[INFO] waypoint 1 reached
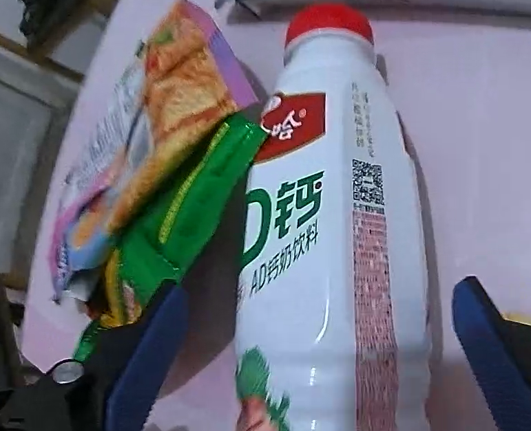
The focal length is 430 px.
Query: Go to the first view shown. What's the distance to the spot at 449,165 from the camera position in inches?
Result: 6.1
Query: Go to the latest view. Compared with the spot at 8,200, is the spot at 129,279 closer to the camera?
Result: Yep
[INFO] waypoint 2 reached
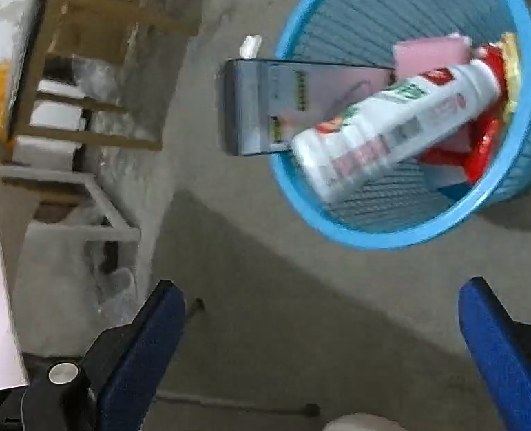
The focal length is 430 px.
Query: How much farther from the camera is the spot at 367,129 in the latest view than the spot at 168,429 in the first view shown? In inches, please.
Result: 4.1
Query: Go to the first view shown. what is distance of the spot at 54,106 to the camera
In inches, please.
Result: 63.9
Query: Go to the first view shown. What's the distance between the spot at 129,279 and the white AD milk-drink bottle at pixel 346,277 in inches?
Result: 4.5
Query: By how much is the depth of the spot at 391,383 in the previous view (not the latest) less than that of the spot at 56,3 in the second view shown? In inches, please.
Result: 25.0
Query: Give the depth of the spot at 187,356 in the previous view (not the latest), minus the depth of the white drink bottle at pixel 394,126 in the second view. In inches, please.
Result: -3.9
